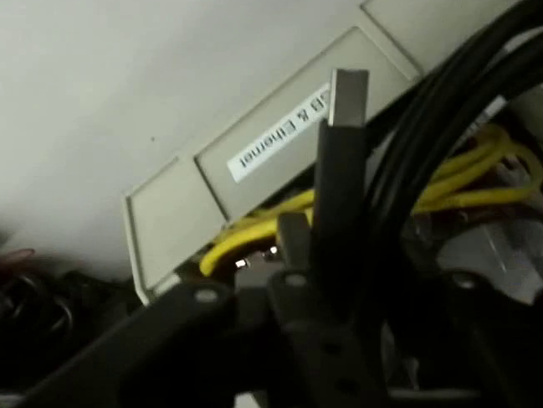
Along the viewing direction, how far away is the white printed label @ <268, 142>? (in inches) 11.2 in
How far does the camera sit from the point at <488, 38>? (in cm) 15.2 cm
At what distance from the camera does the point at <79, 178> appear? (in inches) 13.9 in
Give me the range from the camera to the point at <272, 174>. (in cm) 27.4 cm
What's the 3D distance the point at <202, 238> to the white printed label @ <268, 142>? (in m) 0.053 m
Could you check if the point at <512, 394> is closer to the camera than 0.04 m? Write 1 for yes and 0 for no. 0
